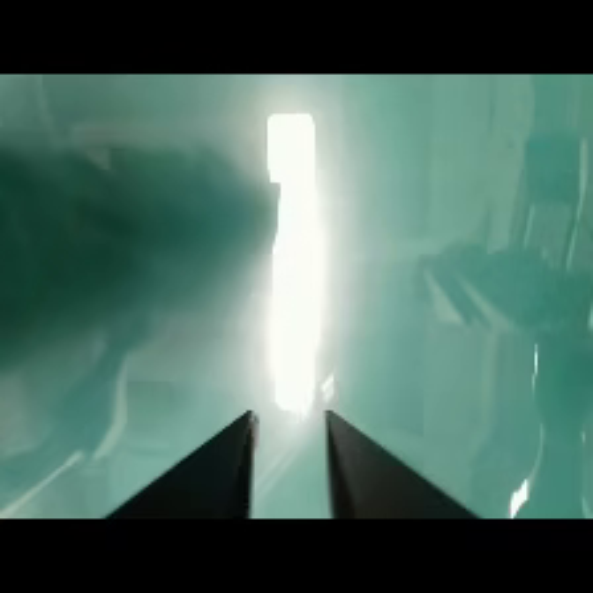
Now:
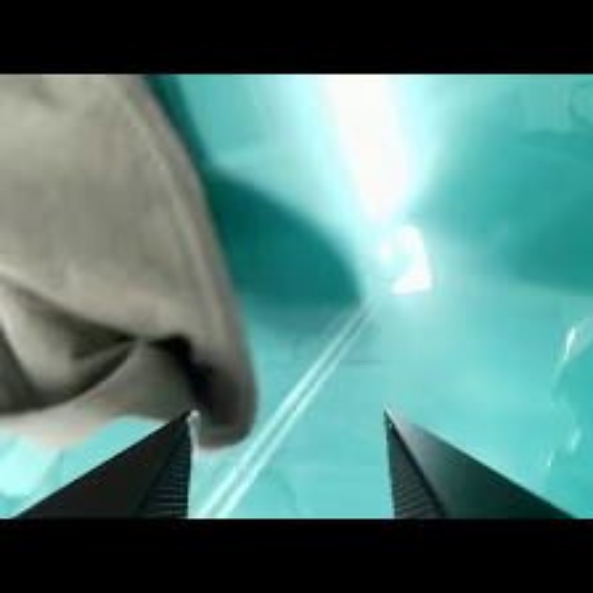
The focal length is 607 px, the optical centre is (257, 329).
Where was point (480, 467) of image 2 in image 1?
on the gripper
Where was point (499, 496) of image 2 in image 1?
on the gripper
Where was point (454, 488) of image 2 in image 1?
on the gripper
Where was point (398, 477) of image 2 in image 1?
on the gripper
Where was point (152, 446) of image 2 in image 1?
on the gripper
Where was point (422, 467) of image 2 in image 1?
on the gripper
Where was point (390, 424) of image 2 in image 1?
on the gripper
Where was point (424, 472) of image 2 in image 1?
on the gripper
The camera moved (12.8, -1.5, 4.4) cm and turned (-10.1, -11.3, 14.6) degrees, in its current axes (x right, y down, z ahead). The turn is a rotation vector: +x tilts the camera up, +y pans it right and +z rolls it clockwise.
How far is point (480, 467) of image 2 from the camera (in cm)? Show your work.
In image 1: it moves with the camera, so can't triangulate
Depth ≈ 15.0 cm
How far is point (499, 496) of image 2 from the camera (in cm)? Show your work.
In image 1: it moves with the camera, so can't triangulate
Depth ≈ 13.3 cm
